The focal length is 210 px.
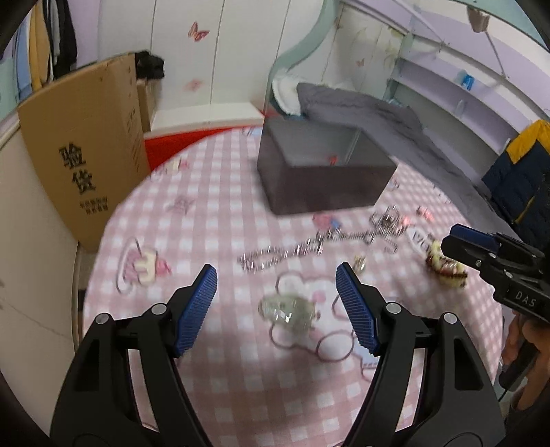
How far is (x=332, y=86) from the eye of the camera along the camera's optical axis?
1.389m

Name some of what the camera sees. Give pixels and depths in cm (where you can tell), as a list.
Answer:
- small gold earring (359,263): 19.7 cm
- dark grey open box (323,182): 19.6 cm
- pink checked tablecloth (240,384): 10.8 cm
- clear crystal bracelet (306,247)
- large cardboard box (86,154)
- long silver chain (282,256)

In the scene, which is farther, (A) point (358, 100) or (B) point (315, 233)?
(A) point (358, 100)

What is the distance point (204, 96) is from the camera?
3.797ft

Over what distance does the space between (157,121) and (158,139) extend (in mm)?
165

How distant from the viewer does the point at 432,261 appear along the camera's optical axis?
204 mm

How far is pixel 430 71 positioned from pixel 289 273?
6.266 feet

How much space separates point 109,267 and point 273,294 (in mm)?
150

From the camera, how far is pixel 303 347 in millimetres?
135

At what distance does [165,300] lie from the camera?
139mm

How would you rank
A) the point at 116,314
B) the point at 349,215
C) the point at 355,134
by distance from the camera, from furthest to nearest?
1. the point at 355,134
2. the point at 349,215
3. the point at 116,314

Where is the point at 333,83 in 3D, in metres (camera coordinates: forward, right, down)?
(1.384, 0.445, -0.999)

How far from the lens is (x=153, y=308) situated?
0.070 m

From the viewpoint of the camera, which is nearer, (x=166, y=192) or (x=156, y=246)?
(x=156, y=246)

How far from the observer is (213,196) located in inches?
8.77

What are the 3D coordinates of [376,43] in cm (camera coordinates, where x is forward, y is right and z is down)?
(116.0, 81.2, -136.7)

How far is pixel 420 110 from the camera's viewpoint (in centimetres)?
137.0

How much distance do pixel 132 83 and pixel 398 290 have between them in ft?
3.201
